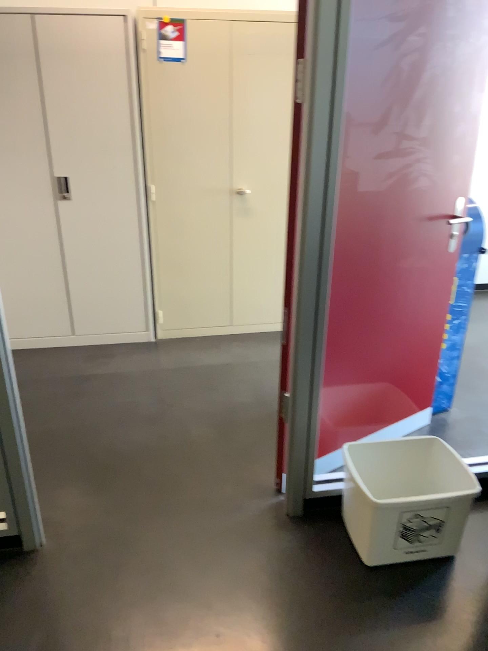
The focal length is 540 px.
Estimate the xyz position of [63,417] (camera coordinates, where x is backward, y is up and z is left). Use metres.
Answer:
(-2.71, -0.49, 0.90)

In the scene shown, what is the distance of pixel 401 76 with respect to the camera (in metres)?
1.88

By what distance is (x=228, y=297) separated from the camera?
3.59 meters

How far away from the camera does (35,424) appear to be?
8.71 ft

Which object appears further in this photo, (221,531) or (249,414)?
(249,414)

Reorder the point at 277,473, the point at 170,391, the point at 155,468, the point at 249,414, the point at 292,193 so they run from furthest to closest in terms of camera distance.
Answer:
the point at 170,391 → the point at 249,414 → the point at 155,468 → the point at 277,473 → the point at 292,193

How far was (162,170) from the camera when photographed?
10.4ft

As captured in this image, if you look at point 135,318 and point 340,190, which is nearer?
point 340,190

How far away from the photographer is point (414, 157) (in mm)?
2061

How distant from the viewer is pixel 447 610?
5.75 ft

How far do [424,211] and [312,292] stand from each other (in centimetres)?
74

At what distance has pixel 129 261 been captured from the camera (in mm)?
3322

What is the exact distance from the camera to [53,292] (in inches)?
131

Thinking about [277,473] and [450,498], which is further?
[277,473]

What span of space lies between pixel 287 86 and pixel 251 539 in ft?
8.04

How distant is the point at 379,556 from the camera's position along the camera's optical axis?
1.88m

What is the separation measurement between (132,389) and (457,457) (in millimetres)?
1682

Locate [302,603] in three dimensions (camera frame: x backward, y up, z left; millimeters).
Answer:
(-1766, -924, -194)

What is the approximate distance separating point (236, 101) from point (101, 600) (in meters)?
2.58

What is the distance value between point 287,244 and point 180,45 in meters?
1.76

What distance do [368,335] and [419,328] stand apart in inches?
13.2

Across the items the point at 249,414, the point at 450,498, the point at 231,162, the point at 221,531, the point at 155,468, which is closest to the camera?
the point at 450,498

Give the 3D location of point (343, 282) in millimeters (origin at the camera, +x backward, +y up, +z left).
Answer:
(-2068, 137, -381)
